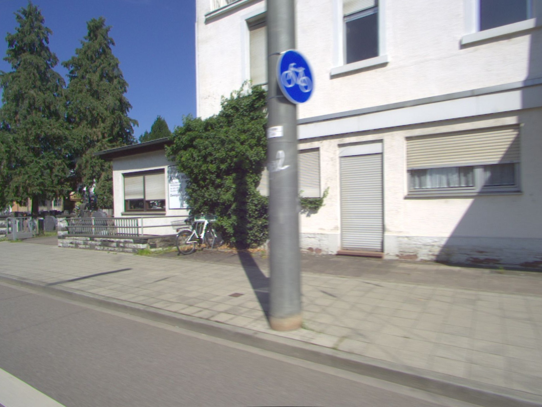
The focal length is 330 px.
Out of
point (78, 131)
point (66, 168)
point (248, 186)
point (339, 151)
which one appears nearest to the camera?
point (248, 186)

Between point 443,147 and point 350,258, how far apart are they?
320 centimetres

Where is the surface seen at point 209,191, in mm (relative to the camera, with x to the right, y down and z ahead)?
(-1899, -357, 10352)

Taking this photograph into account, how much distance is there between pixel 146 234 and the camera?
42.4ft

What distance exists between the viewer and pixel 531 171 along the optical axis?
6227mm

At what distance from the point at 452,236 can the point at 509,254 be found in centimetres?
108

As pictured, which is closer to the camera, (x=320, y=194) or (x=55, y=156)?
(x=320, y=194)

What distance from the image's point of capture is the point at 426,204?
7.30 metres

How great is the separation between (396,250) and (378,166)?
195 cm

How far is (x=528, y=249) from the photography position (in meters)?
6.27

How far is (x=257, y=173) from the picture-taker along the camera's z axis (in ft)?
13.8

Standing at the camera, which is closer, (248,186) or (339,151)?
(248,186)

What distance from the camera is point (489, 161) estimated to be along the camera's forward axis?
21.8 ft

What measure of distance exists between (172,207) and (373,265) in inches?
301

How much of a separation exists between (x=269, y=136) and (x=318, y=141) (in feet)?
4.98

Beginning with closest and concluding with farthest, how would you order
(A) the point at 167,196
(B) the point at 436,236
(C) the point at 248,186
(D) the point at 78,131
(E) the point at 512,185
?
(C) the point at 248,186 < (E) the point at 512,185 < (B) the point at 436,236 < (A) the point at 167,196 < (D) the point at 78,131

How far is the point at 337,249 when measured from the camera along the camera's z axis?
856 cm

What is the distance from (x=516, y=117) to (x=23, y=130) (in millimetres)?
29066

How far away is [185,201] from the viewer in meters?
11.1

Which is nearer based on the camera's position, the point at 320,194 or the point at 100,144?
the point at 320,194

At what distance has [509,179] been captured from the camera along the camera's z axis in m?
6.45

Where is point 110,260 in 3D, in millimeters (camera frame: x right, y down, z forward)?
(-4299, 1472, 9065)

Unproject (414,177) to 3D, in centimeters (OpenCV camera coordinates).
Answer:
(333, -57, 759)
